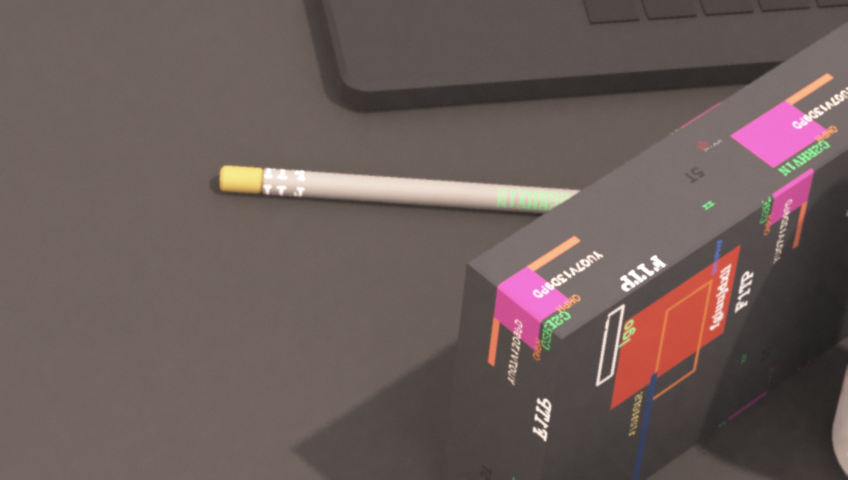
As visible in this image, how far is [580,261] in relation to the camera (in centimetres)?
86.7

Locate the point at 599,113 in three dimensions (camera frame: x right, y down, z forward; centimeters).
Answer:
(5.6, -4.0, 104.4)

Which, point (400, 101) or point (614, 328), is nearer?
point (614, 328)

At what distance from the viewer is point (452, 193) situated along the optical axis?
1004 millimetres

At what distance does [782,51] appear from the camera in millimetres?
1053

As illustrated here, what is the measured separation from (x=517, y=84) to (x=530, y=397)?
189mm

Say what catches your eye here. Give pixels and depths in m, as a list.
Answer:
- pen (392,189): 1.004 m

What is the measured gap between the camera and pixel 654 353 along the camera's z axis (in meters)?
0.893

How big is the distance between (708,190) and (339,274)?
0.468 ft

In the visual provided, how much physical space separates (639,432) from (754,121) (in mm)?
92

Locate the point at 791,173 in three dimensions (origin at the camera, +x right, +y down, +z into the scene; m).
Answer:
(0.100, -0.018, 0.897)

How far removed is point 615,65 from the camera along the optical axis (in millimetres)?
1043

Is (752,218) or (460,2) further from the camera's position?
(460,2)

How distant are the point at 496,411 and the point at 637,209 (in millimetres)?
66

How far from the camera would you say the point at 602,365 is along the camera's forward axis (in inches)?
34.43

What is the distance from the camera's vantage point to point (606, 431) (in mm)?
900

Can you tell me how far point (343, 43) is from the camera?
3.414ft

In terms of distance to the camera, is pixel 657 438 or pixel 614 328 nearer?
pixel 614 328
